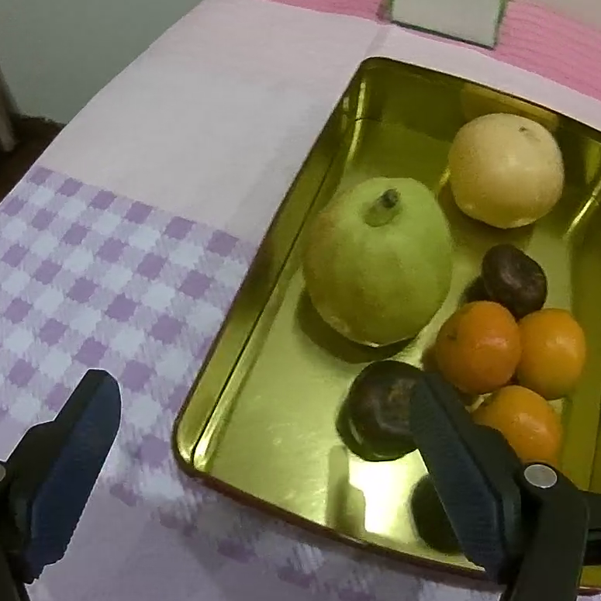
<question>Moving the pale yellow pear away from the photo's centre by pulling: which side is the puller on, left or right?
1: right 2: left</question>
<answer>1</answer>
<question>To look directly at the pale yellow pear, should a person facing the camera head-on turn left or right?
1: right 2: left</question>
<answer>2</answer>
